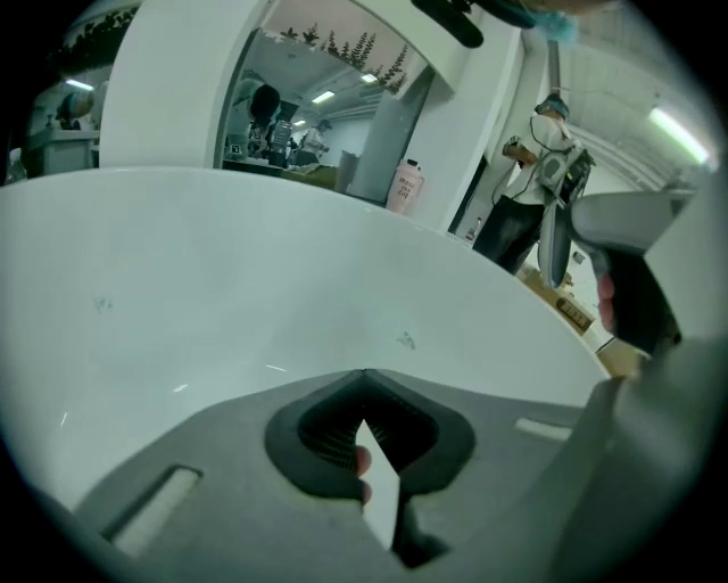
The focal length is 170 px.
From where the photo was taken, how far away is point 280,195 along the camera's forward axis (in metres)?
0.25

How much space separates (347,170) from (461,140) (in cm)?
59.2

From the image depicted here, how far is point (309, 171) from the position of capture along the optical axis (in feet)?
6.67

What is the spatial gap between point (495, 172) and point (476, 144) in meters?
0.88

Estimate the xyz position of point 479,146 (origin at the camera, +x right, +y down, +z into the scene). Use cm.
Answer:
(48.4, -60.7, 52.7)

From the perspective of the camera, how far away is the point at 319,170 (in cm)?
208.4

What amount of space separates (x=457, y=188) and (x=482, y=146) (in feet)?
0.79

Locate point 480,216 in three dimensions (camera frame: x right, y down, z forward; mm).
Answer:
(975, -611, 1245)

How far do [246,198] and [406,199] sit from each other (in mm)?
588

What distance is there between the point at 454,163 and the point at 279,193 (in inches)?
29.51

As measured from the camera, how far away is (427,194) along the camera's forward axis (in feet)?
2.38

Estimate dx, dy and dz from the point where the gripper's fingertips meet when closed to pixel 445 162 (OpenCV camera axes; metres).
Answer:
(0.348, -0.621, 0.519)

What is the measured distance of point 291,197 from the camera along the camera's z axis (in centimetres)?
25.6

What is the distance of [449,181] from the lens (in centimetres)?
64.4

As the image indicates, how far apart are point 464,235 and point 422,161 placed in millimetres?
918

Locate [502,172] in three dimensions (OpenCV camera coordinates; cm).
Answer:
(110.9, -94.7, 102.1)

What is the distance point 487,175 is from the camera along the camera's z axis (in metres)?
1.10

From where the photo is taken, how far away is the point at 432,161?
0.66m

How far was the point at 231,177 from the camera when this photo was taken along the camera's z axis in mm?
192

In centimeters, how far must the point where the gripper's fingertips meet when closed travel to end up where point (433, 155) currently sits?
91.5
